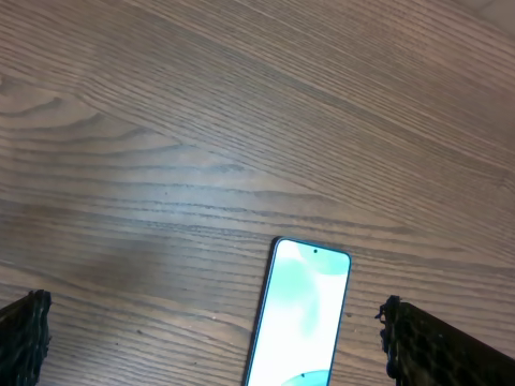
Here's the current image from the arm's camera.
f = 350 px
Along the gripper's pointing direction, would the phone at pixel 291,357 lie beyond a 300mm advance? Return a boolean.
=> False
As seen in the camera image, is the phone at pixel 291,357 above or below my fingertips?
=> Below
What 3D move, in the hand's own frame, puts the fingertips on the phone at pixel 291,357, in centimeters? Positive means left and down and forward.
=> -5.8, 17.5, 12.7
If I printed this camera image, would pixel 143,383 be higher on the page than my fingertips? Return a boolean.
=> False
